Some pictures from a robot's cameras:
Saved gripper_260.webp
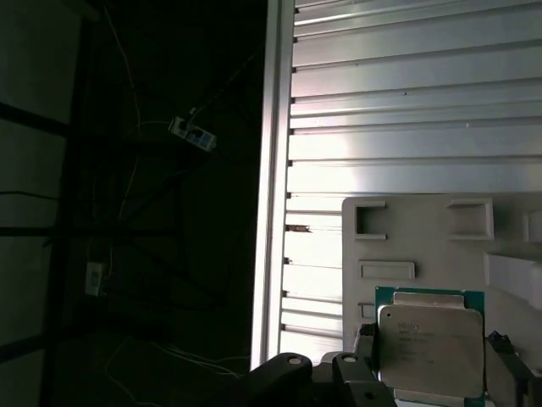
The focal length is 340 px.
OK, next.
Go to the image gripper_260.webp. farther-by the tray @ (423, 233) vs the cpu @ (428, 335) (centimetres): 18.3
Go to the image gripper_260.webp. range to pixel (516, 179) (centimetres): 32.6
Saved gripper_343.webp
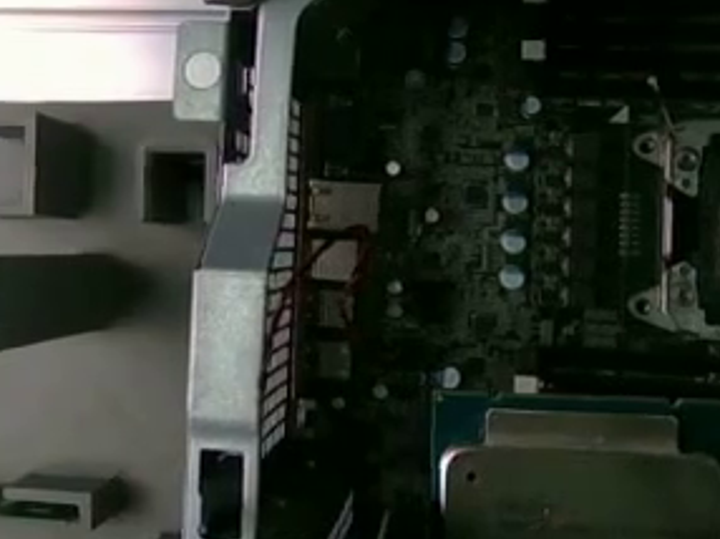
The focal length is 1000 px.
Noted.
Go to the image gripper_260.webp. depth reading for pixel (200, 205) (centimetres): 134.7
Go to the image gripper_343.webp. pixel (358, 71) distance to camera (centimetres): 33.3
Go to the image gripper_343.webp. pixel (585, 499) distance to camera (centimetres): 16.1
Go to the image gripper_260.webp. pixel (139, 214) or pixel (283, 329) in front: pixel (283, 329)
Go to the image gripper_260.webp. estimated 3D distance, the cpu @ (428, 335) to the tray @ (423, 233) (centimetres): 20.4
